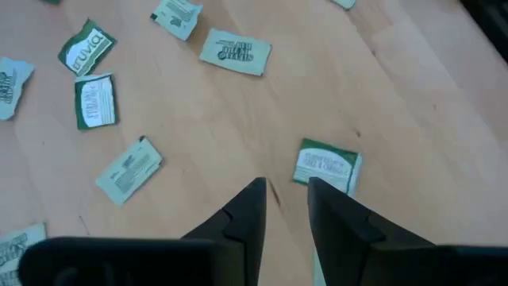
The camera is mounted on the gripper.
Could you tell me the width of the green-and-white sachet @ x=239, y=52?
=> 3.3cm
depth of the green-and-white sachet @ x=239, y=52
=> 23.7cm
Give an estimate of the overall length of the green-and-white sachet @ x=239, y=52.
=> 6.2cm
